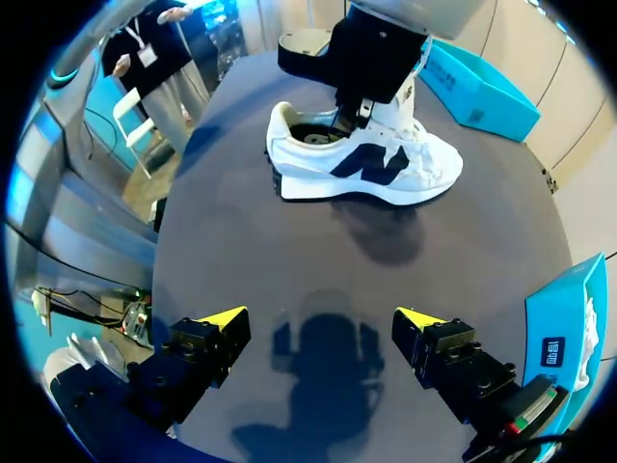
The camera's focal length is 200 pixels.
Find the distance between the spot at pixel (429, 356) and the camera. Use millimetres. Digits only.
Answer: 72
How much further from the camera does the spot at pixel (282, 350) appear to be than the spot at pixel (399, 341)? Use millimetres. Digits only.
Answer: 108
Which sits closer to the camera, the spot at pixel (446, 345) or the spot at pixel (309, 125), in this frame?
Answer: spot at pixel (446, 345)
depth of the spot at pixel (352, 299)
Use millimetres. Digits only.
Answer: 238
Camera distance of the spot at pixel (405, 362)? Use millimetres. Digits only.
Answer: 206
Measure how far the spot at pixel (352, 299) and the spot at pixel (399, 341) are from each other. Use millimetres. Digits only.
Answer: 129
